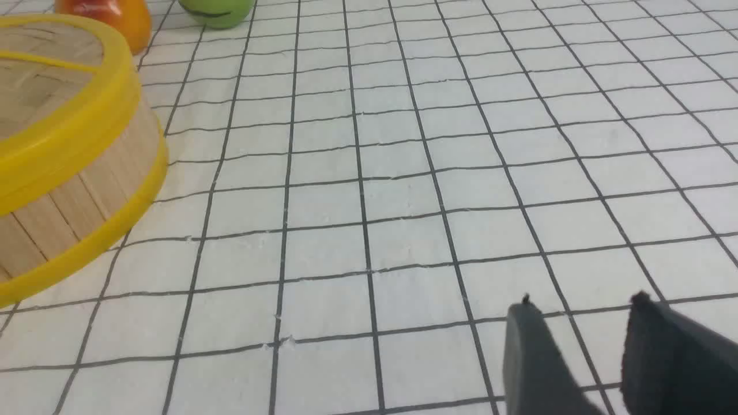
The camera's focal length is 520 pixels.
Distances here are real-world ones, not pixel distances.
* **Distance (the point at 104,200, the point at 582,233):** 29 cm.
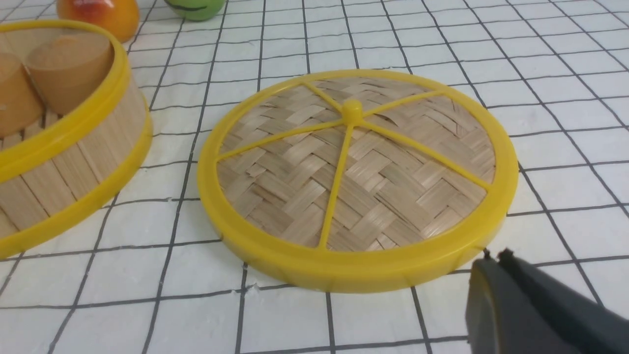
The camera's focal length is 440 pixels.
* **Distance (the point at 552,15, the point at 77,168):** 50 cm.
